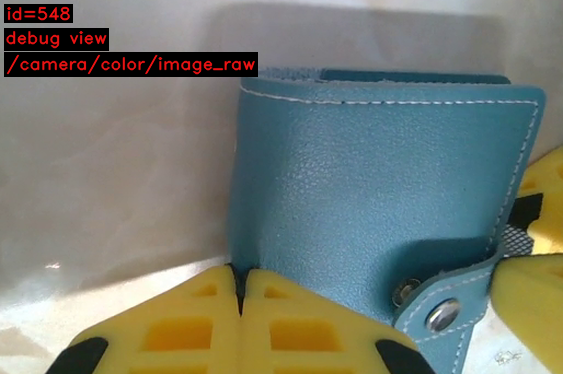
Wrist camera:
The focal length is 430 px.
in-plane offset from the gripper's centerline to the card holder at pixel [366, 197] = right by 26 mm and up by 20 mm
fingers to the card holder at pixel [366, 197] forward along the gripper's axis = 7 mm
